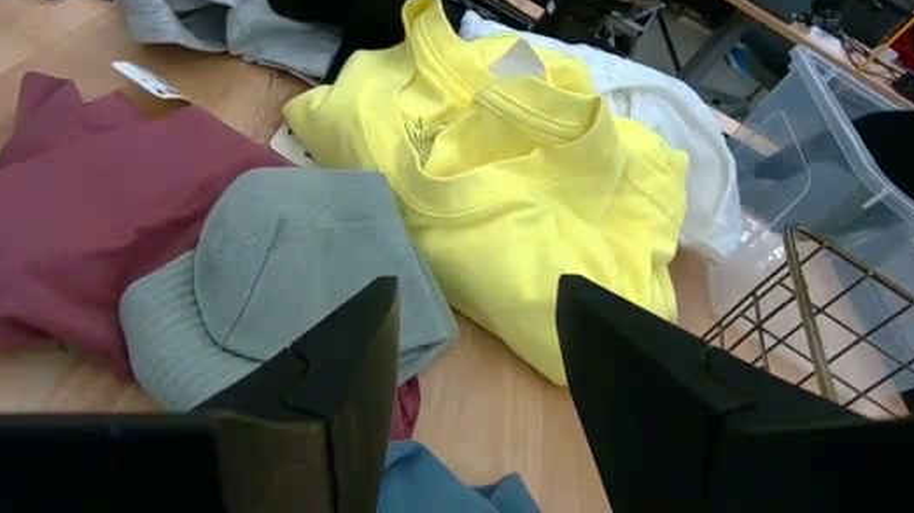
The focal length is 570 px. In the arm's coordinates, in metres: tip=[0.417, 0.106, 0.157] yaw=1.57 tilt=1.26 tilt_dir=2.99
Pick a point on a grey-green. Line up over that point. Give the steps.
Grey-green: pixel (281, 277)
Where the gripper would land: below the image
Gap right in the image ≈ -0.027 m
Gap up in the image ≈ 0.078 m
Image right, in the arm's axes = (cos(yaw), sin(yaw)) = (cos(1.57), sin(1.57)) = (0.001, 1.000)
Image up, in the arm's axes = (-sin(yaw), cos(yaw)) = (-1.000, 0.001)
Move = gap right × image right + gap up × image up = -0.027 × (0.001, 1.000) + 0.078 × (-1.000, 0.001) = (-0.078, -0.027) m
Goal = tip + move = (0.417, 0.106) + (-0.078, -0.027) = (0.339, 0.079) m
Length of the move = √((-0.078)² + (-0.027)²) = 0.083 m
Lined up already (within 0.02 m)? 0.083 ≥ 0.02, so no
